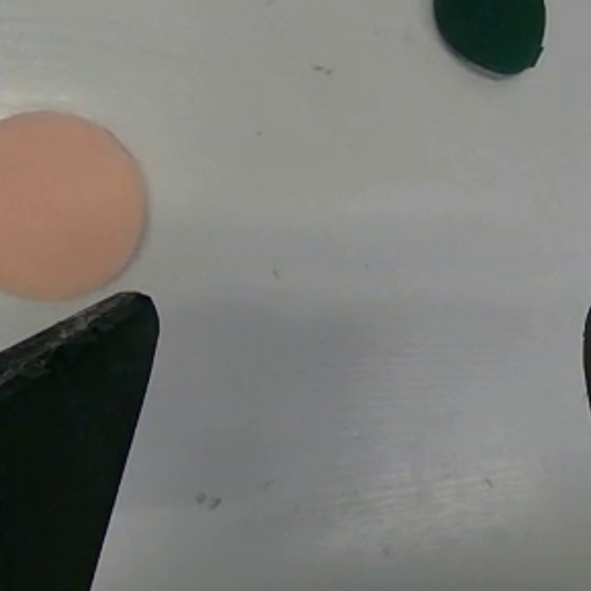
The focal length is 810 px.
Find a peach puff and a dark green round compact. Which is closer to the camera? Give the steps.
Peach puff: at (46, 203), depth ≈ 25.7 cm
Dark green round compact: at (489, 9), depth ≈ 32.2 cm
Compare the depths: 25.7 < 32.2
Answer: peach puff
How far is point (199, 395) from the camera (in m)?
0.281
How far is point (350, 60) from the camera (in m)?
0.303
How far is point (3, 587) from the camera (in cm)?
9.6
